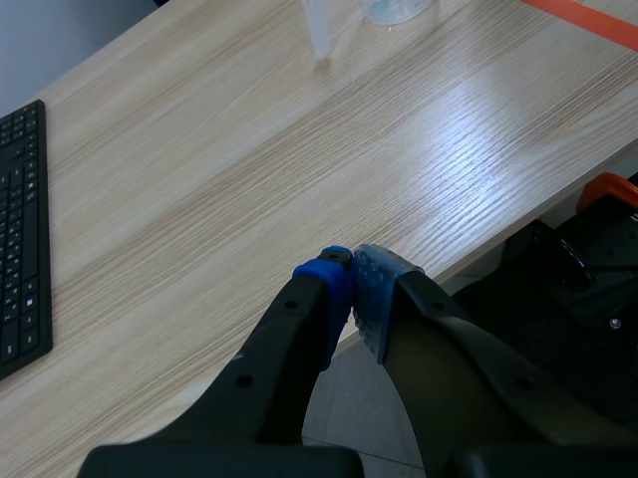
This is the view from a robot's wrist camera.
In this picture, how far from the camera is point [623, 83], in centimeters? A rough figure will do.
27 cm
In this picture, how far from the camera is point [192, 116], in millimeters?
422 mm
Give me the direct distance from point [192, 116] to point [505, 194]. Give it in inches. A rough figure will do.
13 in
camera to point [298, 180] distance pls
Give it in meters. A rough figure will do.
0.33 m
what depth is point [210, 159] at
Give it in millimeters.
378 mm
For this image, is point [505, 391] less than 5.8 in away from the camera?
yes
